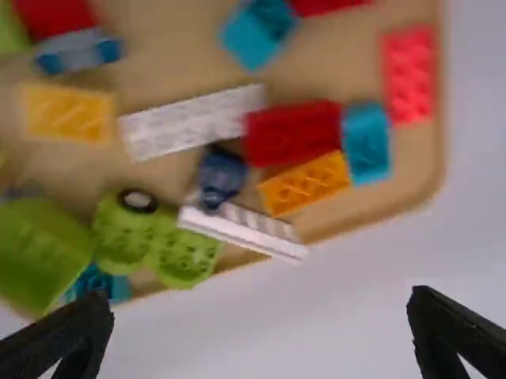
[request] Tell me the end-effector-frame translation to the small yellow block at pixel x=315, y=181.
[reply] 40 mm right, 20 mm down, 138 mm forward
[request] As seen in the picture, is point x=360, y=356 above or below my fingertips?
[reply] below
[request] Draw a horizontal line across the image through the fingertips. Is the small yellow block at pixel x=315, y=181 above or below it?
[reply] above
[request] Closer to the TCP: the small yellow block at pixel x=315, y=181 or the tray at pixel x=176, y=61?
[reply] small yellow block
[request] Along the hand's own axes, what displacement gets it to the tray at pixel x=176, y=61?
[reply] 55 mm left, 61 mm up, 150 mm forward
